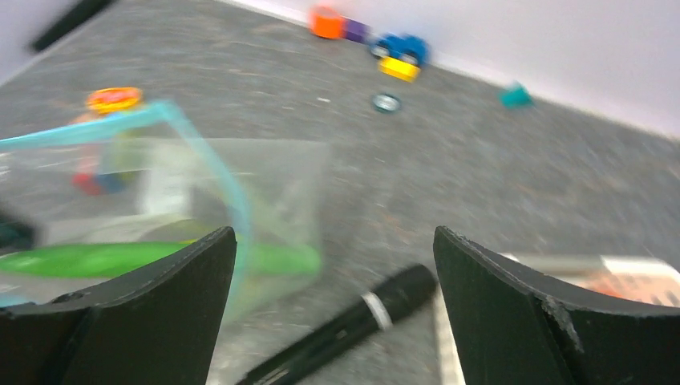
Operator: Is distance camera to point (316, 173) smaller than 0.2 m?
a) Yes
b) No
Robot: b
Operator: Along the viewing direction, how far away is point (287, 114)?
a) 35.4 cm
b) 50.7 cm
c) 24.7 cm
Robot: b
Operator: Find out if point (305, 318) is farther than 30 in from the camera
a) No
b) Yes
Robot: a
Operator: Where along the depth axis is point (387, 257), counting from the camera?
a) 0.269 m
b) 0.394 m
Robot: b
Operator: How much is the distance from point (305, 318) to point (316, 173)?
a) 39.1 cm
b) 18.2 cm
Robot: b
